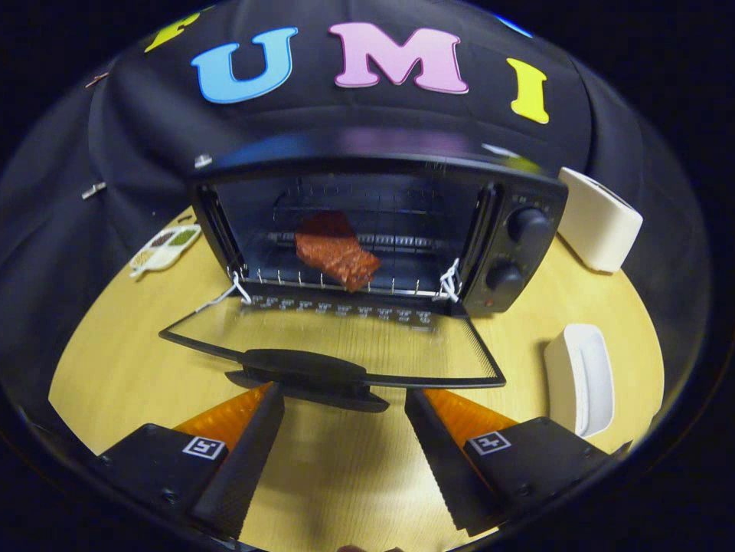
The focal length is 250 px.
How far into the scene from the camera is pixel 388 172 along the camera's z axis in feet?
0.522

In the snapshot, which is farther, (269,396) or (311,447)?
(311,447)

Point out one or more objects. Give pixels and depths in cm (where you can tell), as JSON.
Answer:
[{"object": "counter", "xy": [112, 368]}, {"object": "wire rack", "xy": [410, 244]}, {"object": "toaster oven", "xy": [517, 230], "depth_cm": 17.2}, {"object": "door handle", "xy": [307, 368]}]

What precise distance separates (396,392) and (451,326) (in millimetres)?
104

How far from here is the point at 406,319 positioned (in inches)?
10.63

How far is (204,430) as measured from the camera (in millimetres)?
70

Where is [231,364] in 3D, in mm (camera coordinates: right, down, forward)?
(-147, 111, 229)

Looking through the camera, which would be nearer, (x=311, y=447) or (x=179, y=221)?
(x=311, y=447)

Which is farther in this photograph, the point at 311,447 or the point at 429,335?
the point at 429,335

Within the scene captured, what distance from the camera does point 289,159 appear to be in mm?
161

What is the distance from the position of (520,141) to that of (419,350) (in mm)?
781

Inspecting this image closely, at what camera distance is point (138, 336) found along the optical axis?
0.839 feet

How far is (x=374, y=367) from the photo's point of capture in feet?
0.737

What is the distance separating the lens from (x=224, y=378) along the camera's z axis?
215mm

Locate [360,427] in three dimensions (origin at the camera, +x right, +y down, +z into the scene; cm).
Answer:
(-0.2, 14.9, 18.0)

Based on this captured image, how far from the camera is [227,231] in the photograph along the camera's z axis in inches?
8.33

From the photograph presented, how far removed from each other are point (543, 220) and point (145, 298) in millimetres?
558

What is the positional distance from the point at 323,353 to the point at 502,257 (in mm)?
201
